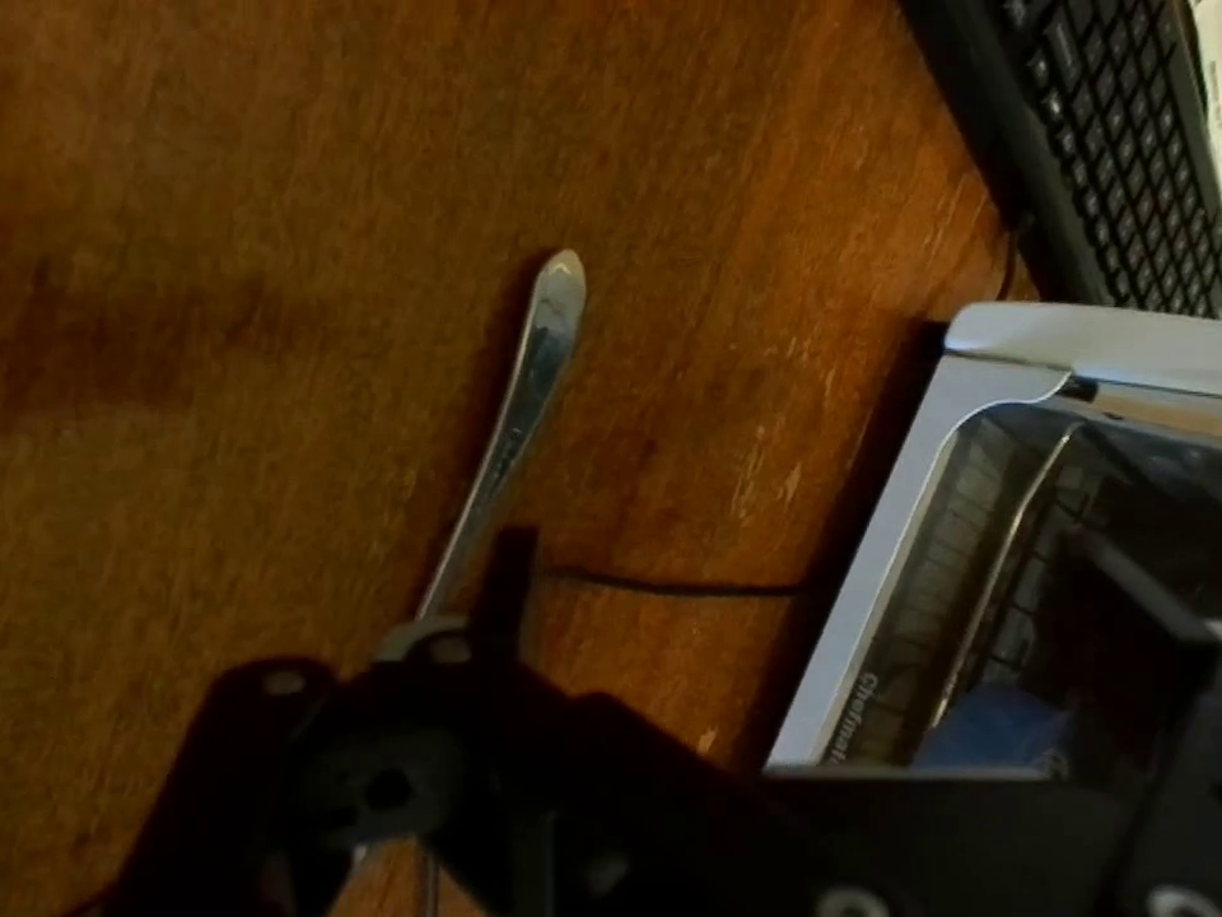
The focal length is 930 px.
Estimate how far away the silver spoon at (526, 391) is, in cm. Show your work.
True size: about 9.1 cm
Endpoints: (466, 559), (575, 255)
Size in pixels = sqrt((575 - 466)^2 + (559 - 255)^2) = 323 px
Depth = focal length * true size / size in pixels = 930 * 9.1 / 323 = 26.2 cm
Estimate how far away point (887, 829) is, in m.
0.088
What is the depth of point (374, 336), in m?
0.234
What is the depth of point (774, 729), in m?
0.392
